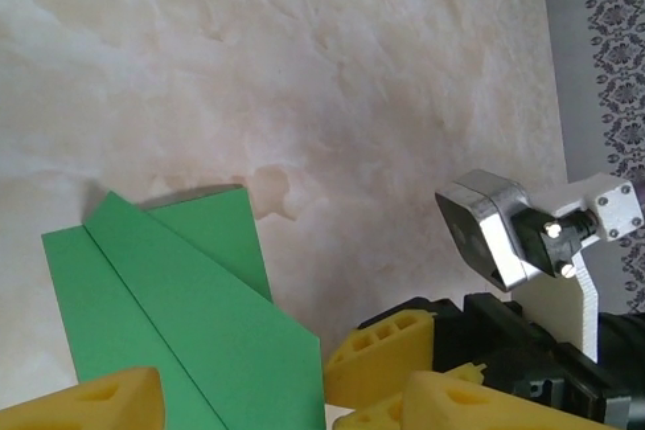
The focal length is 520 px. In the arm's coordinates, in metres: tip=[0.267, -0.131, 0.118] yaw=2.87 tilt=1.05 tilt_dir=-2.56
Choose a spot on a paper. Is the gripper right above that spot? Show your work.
Paper: at (194, 332)
Spot straight below the gripper: (26, 369)
Gap right in the image ≈ 0.057 m
Gap up in the image ≈ 0.013 m
Image right, in the arm's axes = (cos(yaw), sin(yaw)) = (cos(2.87), sin(2.87)) = (-0.963, 0.268)
Image up, in the arm's axes = (-sin(yaw), cos(yaw)) = (-0.268, -0.963)
Move = gap right * image right + gap up * image up = 0.057 * (-0.963, 0.268) + 0.013 * (-0.268, -0.963) = (-0.058, 0.003) m
New position = tip + move = (0.267, -0.131) + (-0.058, 0.003) = (0.209, -0.128) m
Distance to move = sqrt((-0.058)^2 + 0.003^2) = 0.058 m
Lined up (within 0.02 m)? 0.058 >= 0.02, so no
